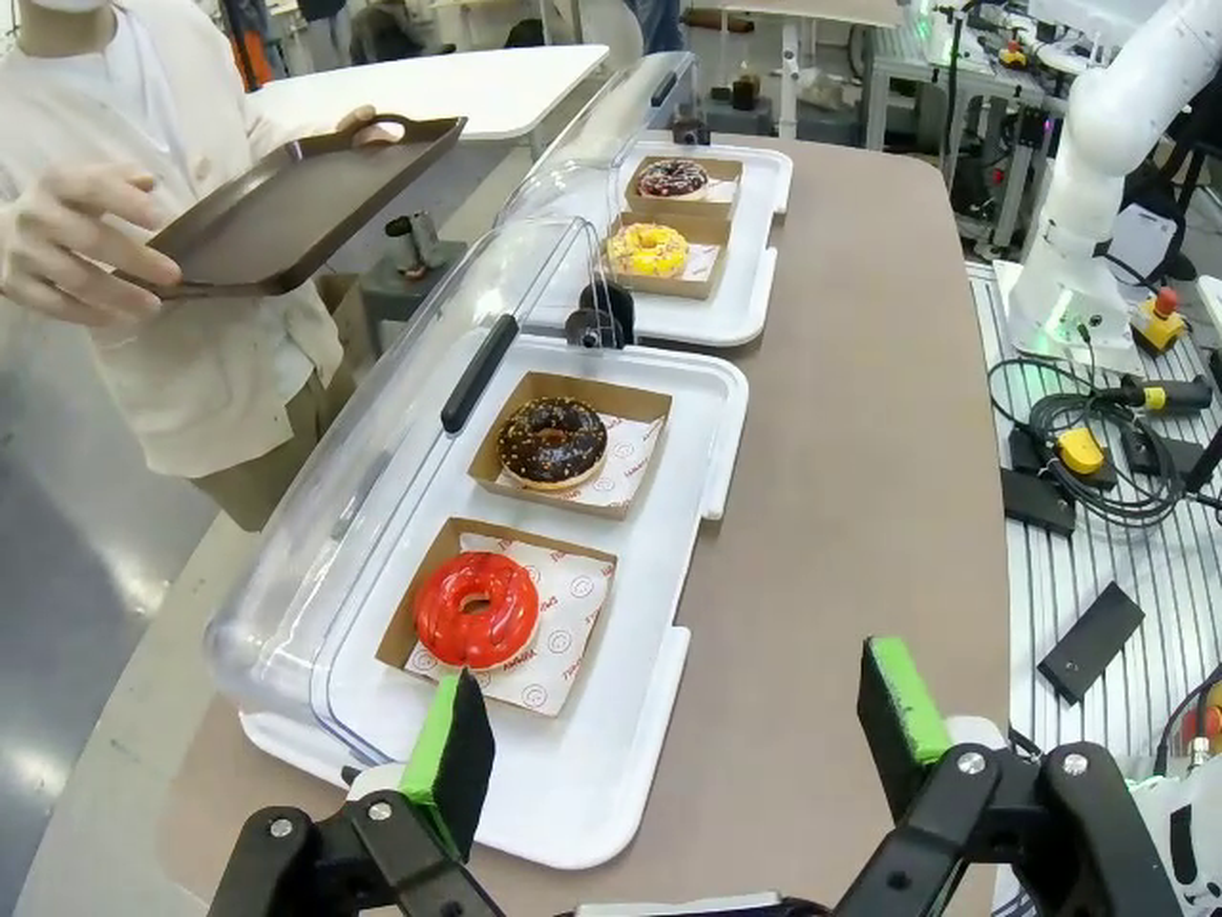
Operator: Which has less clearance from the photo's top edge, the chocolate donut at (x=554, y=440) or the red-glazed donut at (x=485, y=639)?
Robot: the chocolate donut
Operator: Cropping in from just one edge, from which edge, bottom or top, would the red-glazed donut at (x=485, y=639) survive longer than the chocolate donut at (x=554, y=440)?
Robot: top
